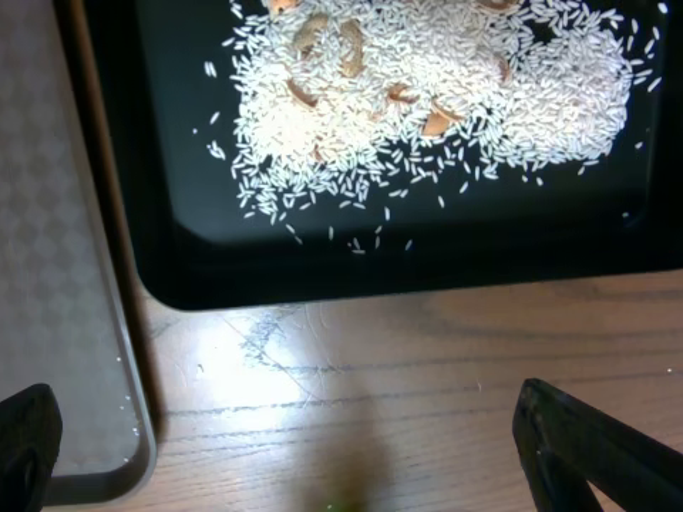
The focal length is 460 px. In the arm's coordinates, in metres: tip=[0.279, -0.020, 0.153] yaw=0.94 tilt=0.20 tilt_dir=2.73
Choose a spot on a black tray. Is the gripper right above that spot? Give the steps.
Black tray: pixel (641, 218)
Going straight down, the gripper lands at: (292, 247)
Gap right in the image ≈ 0.181 m
Gap up in the image ≈ 0.018 m
Image right, in the arm's axes = (cos(yaw), sin(yaw)) = (cos(0.94), sin(0.94)) = (0.590, 0.808)
Image up, in the arm's axes = (-sin(yaw), cos(yaw)) = (-0.808, 0.590)
Move = gap right × image right + gap up × image up = 0.181 × (0.590, 0.808) + 0.018 × (-0.808, 0.590) = (0.092, 0.157) m
New position = tip + move = (0.279, -0.020) + (0.092, 0.157) = (0.371, 0.137) m
Length of the move = √(0.092² + 0.157²) = 0.182 m
Lined up (within 0.02 m)? 0.182 ≥ 0.02, so no
